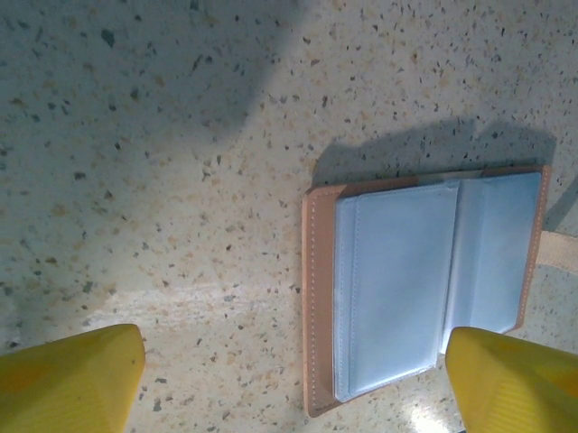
### Figure out whether the point at (100, 183) or the point at (577, 280) is nearer the camera.
the point at (100, 183)

### Work out how far the point at (383, 291) is from the camera's viewpoint. Give it in millimetres. A rough figure will do. Don't use digits.
one hundred fifty-three millimetres

### Measure the straight-line distance from the point at (577, 280) to the point at (100, 183). Give it in millimetres. A rough figure will do. Don't use digits.
three hundred thirteen millimetres

### What distance separates the point at (537, 324) from the camera? Give it in millimetres. A rough figure will do. Don't use digits.
two hundred forty-four millimetres

